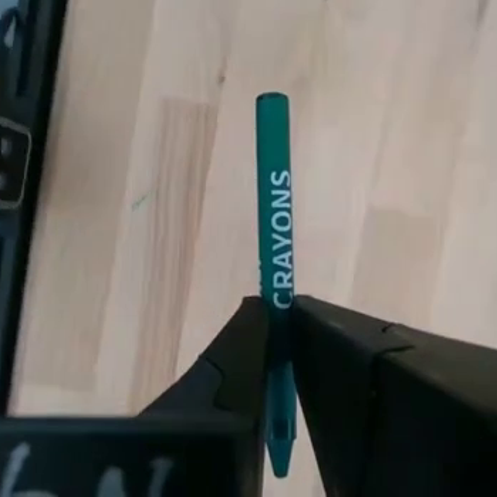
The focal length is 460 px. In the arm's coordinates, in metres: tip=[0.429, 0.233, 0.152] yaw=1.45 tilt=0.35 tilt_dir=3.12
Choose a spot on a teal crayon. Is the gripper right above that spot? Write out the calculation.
Teal crayon: pixel (274, 235)
Going straight down, the gripper lands at: (259, 269)
Gap right in the picture: about 0.000 m
Gap up in the picture: about 0.019 m
Picture right, in the arm's axes = (cos(yaw), sin(yaw)) = (cos(1.45), sin(1.45)) = (0.121, 0.993)
Picture up, in the arm's axes = (-sin(yaw), cos(yaw)) = (-0.993, 0.121)
Move = gap right * picture right + gap up * picture up = 0.000 * (0.121, 0.993) + 0.019 * (-0.993, 0.121) = (-0.019, 0.002) m
Goal = tip + move = (0.429, 0.233) + (-0.019, 0.002) = (0.410, 0.235) m
Distance to move = sqrt((-0.019)^2 + 0.002^2) = 0.019 m
Lined up (within 0.02 m)? 0.019 < 0.02, so yes
